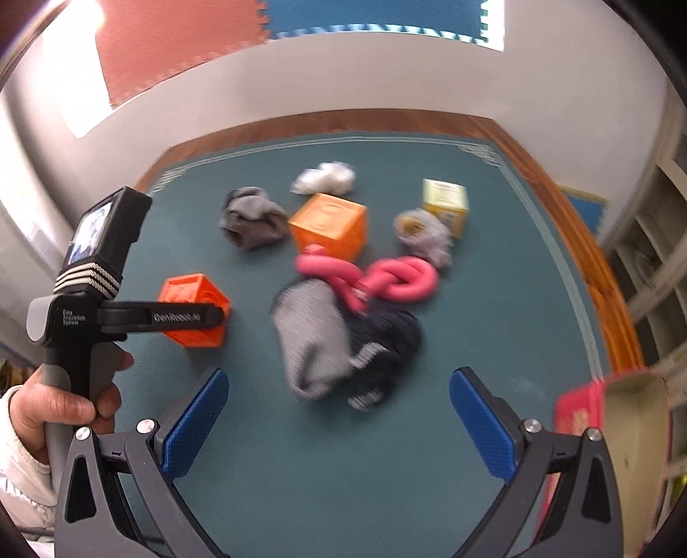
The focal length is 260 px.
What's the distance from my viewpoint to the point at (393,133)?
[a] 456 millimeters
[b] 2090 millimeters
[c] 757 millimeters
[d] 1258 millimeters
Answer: a
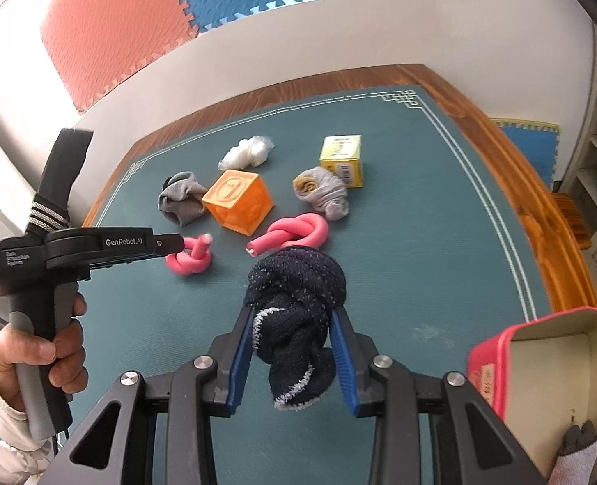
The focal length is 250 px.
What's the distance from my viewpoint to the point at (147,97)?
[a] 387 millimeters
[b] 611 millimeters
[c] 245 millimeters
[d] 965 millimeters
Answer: b
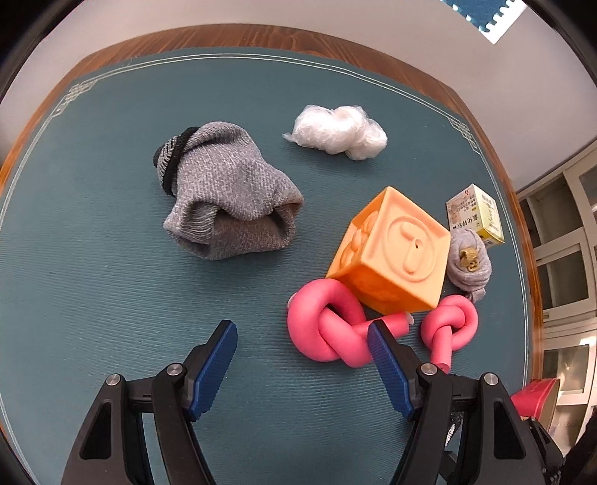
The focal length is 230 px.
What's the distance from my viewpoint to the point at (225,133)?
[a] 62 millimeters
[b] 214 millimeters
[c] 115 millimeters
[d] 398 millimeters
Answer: c
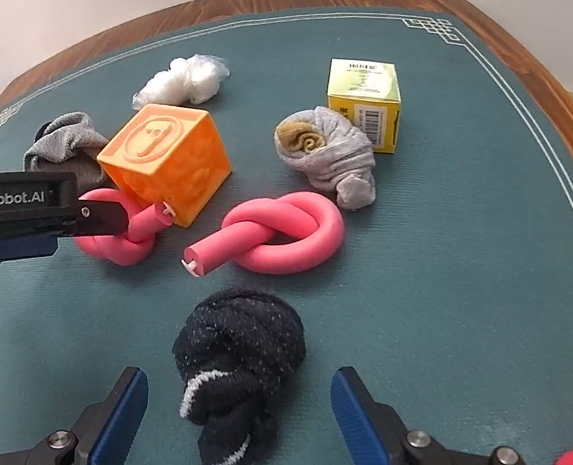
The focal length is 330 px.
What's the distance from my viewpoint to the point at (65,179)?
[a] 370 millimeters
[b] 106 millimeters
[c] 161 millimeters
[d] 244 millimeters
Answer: b
